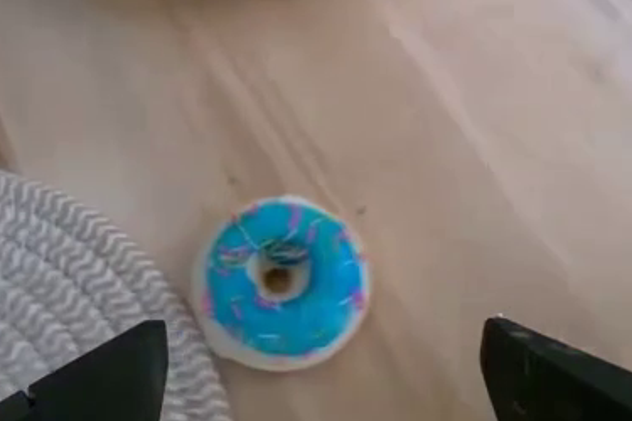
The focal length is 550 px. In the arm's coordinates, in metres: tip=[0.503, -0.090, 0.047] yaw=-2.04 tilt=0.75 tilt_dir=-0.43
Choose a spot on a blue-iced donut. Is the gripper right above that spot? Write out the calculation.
Blue-iced donut: at (283, 280)
Going straight down, the gripper lands at: (325, 380)
Gap right in the picture ≈ -0.011 m
Gap up in the picture ≈ 0.024 m
Picture right, in the arm's axes = (cos(yaw), sin(yaw)) = (cos(-2.04), sin(-2.04)) = (-0.452, -0.892)
Picture up, in the arm's axes = (-sin(yaw), cos(yaw)) = (0.892, -0.452)
Move = gap right × picture right + gap up × picture up = -0.011 × (-0.452, -0.892) + 0.024 × (0.892, -0.452) = (0.026, -0.001) m
Goal = tip + move = (0.503, -0.090) + (0.026, -0.001) = (0.529, -0.091) m
Distance to move = √(0.026² + (-0.001)²) = 0.026 m
Lined up (within 0.02 m)? 0.026 ≥ 0.02, so no
